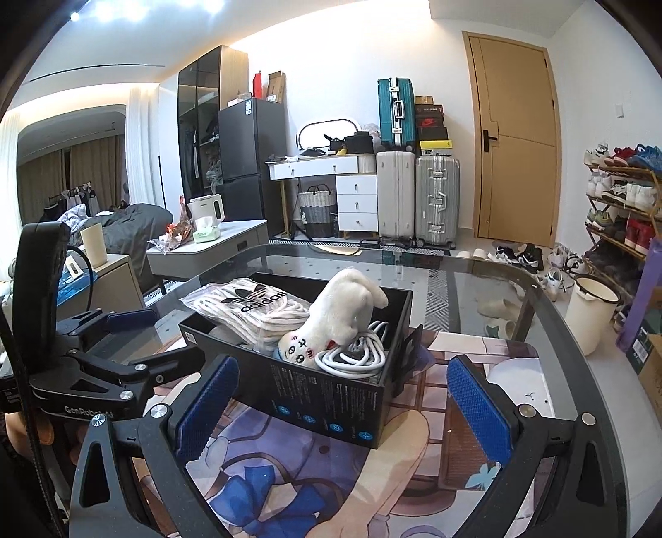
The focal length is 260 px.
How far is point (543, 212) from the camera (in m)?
1.846
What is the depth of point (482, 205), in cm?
207.3
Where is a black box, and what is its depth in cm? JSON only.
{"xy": [348, 409], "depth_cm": 14.6}
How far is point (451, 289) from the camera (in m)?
0.409
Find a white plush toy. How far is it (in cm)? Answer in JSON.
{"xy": [341, 313], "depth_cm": 16.5}
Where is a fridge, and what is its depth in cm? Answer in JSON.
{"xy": [251, 128], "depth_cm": 193.4}
